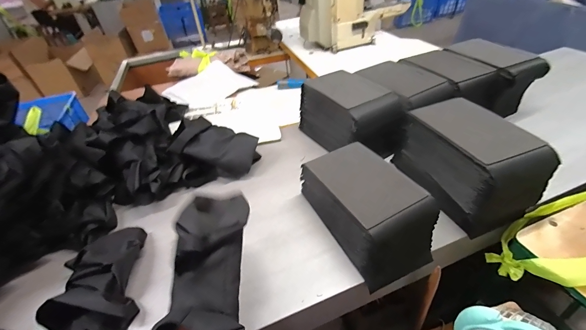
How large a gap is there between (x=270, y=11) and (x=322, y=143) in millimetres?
767

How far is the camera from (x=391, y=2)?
1392 millimetres

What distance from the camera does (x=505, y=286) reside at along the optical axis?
1.094 meters

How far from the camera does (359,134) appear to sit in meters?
0.726

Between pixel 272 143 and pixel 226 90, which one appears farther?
pixel 226 90

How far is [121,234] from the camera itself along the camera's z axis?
0.613m

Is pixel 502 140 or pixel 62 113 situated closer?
pixel 502 140

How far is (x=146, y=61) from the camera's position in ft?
5.244

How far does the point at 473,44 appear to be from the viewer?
882mm

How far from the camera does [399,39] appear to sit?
51.94 inches

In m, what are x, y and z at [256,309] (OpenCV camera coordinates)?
(-0.069, 0.271, 0.506)

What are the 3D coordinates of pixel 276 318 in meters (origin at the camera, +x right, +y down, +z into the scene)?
(-0.029, 0.278, 0.490)

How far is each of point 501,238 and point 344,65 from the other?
3.210 ft

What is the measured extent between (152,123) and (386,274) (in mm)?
707

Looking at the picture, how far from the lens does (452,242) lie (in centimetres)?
56.7

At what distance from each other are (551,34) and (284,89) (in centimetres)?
187.2

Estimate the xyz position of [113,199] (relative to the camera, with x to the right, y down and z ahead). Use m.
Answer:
(-0.503, 0.097, 0.758)

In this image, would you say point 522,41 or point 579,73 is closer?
point 579,73

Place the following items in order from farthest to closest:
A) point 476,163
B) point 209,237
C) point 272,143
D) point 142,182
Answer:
point 272,143
point 142,182
point 476,163
point 209,237

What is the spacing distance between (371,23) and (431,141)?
2.994ft

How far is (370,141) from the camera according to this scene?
2.472 ft

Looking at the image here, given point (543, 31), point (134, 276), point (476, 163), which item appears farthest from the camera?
point (543, 31)

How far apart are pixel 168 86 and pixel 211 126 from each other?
645 millimetres
